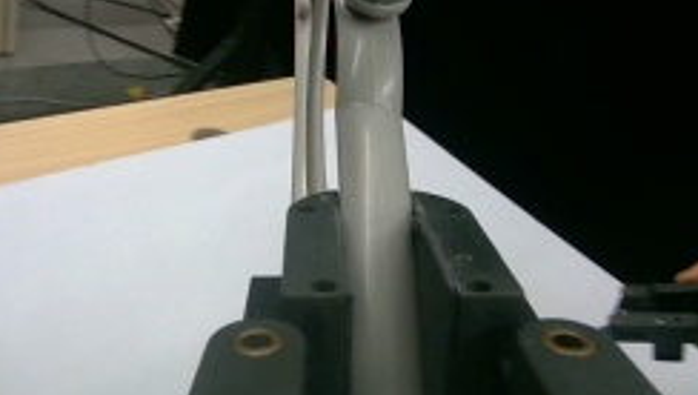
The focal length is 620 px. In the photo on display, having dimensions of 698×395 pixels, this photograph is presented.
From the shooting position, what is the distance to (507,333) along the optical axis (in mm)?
78

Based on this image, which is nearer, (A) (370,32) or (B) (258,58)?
(A) (370,32)

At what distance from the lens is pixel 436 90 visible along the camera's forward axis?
52.32 inches

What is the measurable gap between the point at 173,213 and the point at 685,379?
0.474 m

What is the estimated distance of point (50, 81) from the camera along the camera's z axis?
5.539 feet

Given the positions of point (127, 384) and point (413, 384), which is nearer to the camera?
point (413, 384)

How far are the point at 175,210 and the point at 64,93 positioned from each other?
1371 millimetres

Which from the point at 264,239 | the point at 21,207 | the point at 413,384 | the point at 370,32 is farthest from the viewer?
the point at 264,239

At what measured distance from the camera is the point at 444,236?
9.4 cm

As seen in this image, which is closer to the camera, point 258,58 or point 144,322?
point 144,322

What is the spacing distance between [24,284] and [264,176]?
0.243m

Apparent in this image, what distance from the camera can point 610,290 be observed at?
63.8 cm

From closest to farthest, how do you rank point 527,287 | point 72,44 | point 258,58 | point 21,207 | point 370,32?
point 370,32, point 21,207, point 527,287, point 258,58, point 72,44

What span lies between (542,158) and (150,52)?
52.56 inches

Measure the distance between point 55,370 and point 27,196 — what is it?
15.6 cm

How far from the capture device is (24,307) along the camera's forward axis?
0.379 meters

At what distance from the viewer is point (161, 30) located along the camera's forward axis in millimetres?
2135

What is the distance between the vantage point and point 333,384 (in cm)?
7.8

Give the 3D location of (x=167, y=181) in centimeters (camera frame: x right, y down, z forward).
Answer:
(-15.5, -1.3, 52.3)

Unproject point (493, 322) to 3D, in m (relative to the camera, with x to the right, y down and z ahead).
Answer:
(0.018, 0.016, 0.078)

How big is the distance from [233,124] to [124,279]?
272 millimetres

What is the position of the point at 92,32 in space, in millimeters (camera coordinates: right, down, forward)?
(-829, -532, 1971)

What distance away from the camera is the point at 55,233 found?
434 mm
